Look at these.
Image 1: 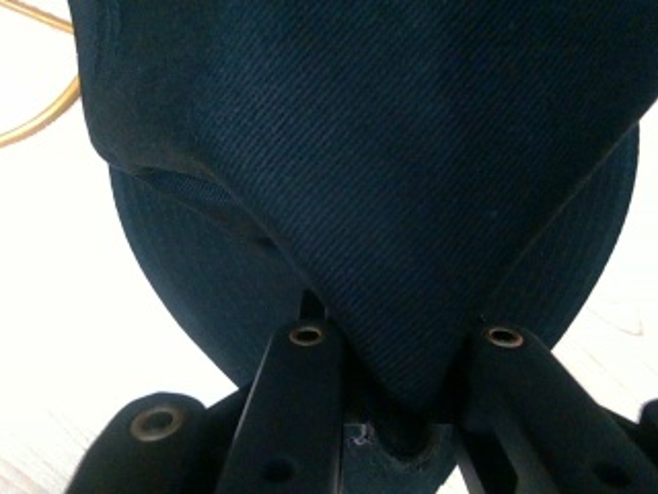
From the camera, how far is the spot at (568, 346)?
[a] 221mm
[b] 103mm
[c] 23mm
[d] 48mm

a

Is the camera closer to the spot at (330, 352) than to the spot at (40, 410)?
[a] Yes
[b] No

a

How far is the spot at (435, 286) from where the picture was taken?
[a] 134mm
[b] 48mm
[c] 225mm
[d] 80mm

d

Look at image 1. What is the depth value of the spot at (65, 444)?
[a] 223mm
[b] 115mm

a

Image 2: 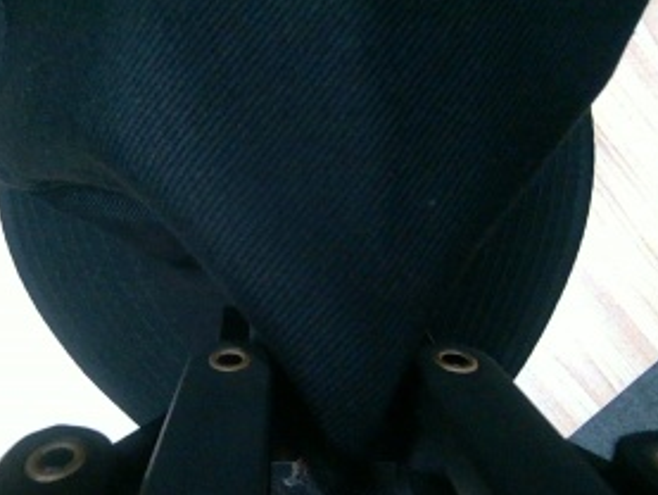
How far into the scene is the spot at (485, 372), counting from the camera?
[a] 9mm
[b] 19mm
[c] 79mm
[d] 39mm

c

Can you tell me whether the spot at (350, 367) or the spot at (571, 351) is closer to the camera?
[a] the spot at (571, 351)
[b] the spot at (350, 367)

b

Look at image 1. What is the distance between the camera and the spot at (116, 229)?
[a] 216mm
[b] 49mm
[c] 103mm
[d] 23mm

a

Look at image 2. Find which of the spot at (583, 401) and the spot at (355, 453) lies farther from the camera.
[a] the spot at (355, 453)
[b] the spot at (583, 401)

b

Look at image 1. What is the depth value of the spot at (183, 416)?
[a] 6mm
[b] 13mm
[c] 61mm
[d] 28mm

c

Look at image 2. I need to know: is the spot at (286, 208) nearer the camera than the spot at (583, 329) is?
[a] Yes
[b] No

a

